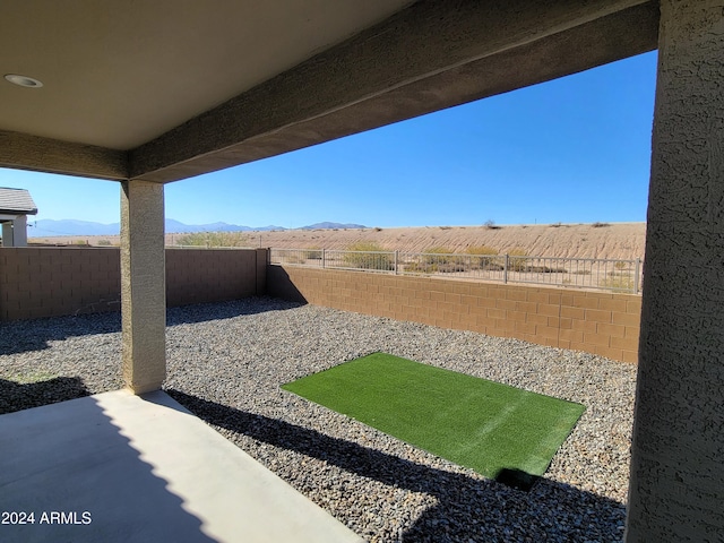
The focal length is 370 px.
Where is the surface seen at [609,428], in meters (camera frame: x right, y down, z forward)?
(2.50, 1.58, 3.79)

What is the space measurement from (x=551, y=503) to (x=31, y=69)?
14.0 feet

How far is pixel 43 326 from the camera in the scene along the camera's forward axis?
7.55m

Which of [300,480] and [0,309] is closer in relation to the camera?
[300,480]

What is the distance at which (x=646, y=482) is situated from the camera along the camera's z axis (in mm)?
1039

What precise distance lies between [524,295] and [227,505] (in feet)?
19.7

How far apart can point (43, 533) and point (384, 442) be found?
2.46m

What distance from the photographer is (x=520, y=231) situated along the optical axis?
24.2m

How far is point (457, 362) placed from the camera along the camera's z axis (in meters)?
5.86

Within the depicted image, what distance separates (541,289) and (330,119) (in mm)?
5916

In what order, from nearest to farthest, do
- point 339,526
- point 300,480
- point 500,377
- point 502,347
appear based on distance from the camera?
point 339,526, point 300,480, point 500,377, point 502,347

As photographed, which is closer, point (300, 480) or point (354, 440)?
point (300, 480)

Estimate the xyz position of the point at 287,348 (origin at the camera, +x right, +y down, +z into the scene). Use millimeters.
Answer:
(-1286, 1345, 6500)

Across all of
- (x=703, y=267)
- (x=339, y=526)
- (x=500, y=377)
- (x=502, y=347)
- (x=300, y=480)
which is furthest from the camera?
(x=502, y=347)

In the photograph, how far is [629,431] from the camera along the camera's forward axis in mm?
3695

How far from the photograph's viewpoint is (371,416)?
13.2 ft

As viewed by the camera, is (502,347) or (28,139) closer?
(28,139)

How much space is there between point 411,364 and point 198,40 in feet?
16.3

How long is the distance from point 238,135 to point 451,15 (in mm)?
1569

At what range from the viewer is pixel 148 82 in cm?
228

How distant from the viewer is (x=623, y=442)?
11.5ft

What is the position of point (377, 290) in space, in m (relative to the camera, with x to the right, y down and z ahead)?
(0.38, 0.46, 9.29)

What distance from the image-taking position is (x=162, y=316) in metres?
4.32
